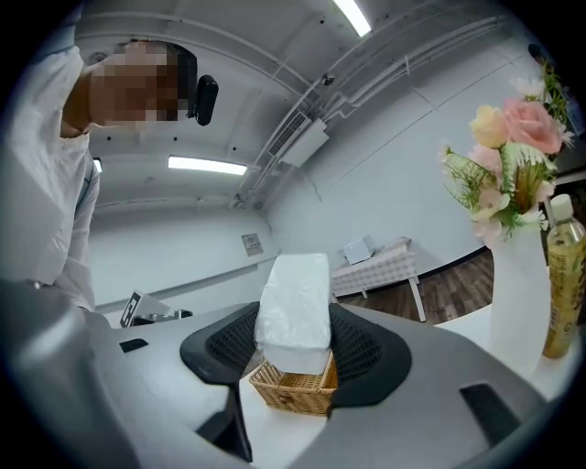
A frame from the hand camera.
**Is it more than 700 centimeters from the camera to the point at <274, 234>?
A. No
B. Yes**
A. No

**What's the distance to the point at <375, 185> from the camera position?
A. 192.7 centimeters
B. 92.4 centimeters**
A. 192.7 centimeters

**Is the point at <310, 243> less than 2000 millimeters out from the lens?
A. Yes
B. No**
B. No

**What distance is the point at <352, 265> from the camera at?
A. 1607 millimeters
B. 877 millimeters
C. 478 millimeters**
A. 1607 millimeters

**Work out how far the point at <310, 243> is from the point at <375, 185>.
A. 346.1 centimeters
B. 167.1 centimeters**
B. 167.1 centimeters

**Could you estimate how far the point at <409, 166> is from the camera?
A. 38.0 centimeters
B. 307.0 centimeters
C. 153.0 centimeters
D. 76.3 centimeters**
C. 153.0 centimeters

